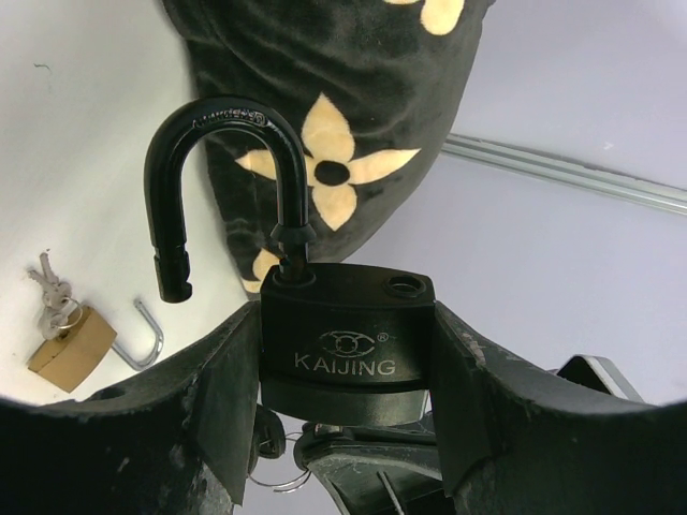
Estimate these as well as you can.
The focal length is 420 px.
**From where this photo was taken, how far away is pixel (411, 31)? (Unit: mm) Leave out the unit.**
297

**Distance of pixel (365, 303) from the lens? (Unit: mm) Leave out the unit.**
123

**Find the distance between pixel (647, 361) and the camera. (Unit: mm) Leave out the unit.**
664

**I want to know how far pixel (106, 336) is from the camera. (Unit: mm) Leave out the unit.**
341

